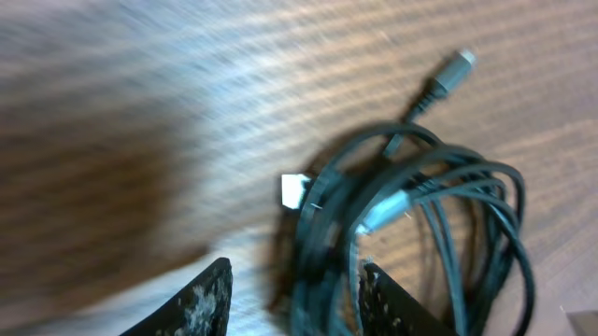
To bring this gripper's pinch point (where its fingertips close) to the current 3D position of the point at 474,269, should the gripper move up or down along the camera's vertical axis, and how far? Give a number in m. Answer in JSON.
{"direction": "down", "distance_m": 0.023}

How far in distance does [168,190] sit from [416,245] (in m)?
0.118

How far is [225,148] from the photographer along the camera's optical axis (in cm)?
10.5

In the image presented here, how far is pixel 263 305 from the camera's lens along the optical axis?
0.388 feet

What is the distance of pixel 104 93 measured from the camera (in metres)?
0.088

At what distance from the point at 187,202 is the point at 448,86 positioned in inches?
4.97

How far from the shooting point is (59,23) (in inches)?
3.20

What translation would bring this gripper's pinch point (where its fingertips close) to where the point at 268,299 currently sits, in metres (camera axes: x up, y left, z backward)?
(-0.018, 0.011, -0.024)

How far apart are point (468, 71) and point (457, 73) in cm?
1.2

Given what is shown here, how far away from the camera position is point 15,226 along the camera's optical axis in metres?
0.082

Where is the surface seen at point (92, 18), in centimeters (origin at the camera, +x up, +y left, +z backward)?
(4.2, 5.8, -8.4)

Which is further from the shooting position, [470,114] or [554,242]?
[554,242]

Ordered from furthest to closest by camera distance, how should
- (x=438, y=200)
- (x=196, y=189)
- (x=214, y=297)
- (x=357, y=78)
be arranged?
(x=438, y=200)
(x=357, y=78)
(x=196, y=189)
(x=214, y=297)

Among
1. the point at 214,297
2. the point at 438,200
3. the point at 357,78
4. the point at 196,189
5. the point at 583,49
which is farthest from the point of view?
the point at 583,49

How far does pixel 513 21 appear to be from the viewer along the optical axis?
0.538ft

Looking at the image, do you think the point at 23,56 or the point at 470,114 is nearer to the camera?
the point at 23,56

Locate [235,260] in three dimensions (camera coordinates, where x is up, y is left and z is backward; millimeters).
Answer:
(-34, 23, -111)

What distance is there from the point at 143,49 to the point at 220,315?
3.17 inches

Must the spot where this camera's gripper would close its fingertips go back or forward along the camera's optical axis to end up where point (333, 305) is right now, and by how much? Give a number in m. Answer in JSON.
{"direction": "forward", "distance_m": 0.018}

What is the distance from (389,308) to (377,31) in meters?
0.107

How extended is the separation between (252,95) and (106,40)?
0.046 metres

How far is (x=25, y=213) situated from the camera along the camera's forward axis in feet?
0.272

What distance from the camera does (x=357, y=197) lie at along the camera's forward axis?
0.119 m

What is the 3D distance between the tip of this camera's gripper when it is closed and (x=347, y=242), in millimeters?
27

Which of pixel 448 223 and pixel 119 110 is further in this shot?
pixel 448 223

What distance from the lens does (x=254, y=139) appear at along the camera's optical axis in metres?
0.109

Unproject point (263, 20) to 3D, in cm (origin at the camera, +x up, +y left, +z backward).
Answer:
(5.2, 1.2, -10.5)
